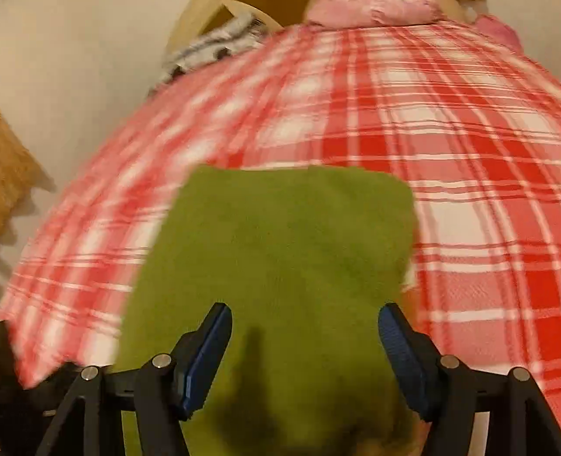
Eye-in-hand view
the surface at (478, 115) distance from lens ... 257 mm.
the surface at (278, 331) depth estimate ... 163 mm.
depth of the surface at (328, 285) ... 172 mm.
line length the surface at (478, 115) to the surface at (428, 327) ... 292 mm.
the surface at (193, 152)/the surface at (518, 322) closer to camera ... The surface at (518, 322).
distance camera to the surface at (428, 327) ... 143 mm.
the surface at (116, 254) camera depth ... 316 mm.
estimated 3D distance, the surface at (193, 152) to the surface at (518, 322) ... 470 mm.
